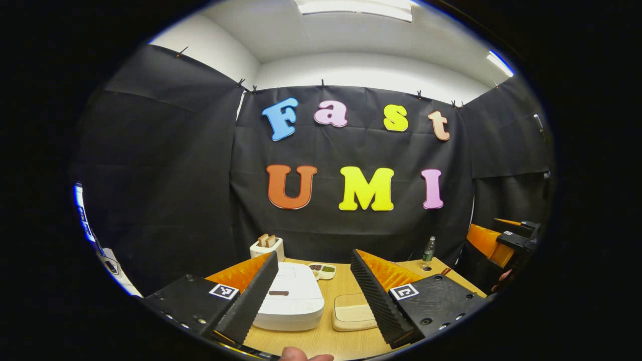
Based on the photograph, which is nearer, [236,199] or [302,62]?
[236,199]

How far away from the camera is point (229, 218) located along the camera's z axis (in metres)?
0.883

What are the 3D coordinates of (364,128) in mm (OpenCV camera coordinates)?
(279, -395, 947)

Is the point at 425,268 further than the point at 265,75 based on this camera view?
No

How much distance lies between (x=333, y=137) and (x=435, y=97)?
39.13 inches

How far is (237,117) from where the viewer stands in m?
0.977

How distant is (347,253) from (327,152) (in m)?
0.713

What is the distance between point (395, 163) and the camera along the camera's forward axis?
91.3cm

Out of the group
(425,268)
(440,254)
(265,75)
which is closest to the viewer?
(425,268)

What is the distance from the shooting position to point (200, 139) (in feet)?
2.265

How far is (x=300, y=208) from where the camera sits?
0.927m

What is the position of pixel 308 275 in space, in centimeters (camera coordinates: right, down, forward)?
(-3.7, 31.9, 41.2)

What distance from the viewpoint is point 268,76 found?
1.119m

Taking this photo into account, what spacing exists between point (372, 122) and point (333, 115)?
261 mm

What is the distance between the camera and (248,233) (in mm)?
931

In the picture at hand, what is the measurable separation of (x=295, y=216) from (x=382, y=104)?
1.033 meters

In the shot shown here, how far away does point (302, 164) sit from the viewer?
0.959 meters
